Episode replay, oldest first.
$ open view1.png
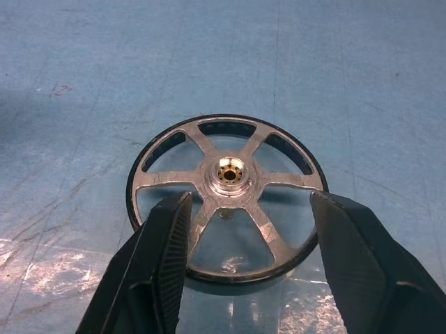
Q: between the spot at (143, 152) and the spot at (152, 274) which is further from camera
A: spot at (143, 152)
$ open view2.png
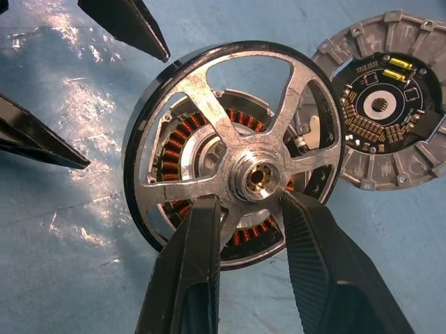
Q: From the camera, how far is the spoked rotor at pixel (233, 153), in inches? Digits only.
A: 3.7
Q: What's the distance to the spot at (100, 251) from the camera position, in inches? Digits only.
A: 5.9
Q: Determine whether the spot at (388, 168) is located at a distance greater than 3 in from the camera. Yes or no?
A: Yes.
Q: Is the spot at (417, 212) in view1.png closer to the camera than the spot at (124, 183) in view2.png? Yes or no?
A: No.
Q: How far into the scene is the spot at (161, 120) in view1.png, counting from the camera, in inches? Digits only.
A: 7.2
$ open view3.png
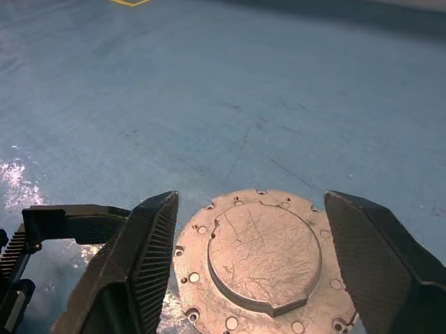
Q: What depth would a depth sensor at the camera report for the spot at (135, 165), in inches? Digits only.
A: 10.7
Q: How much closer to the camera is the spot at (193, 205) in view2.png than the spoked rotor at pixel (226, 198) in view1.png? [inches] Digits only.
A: 1.8
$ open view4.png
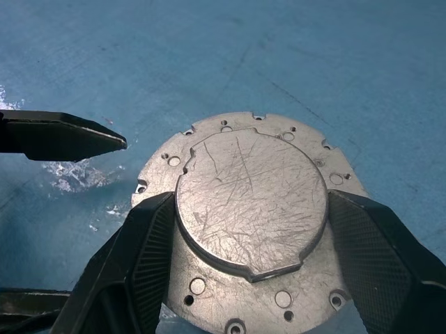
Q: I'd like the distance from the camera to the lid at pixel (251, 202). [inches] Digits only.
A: 3.9
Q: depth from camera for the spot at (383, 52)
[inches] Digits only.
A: 9.7
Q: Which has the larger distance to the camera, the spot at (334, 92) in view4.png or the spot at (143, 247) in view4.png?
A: spot at (334, 92) in view4.png
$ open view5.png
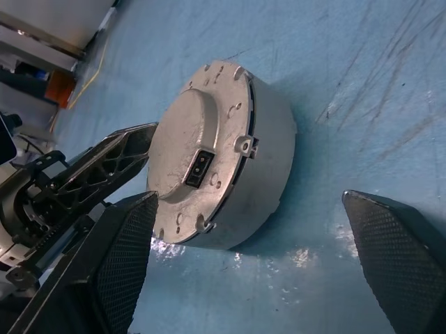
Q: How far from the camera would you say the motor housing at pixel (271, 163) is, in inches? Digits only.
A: 4.6
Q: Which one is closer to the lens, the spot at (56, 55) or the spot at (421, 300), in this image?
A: spot at (421, 300)
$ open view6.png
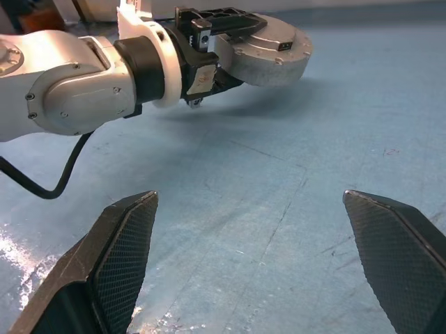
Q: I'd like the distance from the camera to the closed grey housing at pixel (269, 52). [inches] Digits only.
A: 9.4
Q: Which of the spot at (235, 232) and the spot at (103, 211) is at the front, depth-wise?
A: spot at (103, 211)
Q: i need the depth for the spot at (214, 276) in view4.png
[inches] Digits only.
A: 3.5
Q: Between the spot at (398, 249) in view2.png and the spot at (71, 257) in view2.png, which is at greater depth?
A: spot at (398, 249) in view2.png
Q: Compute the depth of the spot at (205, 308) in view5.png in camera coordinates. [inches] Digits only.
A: 6.4
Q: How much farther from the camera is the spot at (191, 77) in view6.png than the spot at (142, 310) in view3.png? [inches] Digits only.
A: 5.9
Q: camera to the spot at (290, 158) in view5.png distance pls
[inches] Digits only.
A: 4.7
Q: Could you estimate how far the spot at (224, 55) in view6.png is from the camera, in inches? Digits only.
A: 9.9
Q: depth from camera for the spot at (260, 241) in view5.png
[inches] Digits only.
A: 5.6
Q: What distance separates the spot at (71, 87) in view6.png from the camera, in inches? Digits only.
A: 6.7
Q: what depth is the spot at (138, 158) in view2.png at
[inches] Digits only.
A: 3.4
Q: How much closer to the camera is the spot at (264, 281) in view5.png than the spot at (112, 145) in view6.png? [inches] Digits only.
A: 7.0
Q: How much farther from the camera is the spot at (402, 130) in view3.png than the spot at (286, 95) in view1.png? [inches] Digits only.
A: 3.6
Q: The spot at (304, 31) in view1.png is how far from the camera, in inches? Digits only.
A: 9.6
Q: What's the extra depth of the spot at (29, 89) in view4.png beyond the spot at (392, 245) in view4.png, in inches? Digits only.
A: 6.1
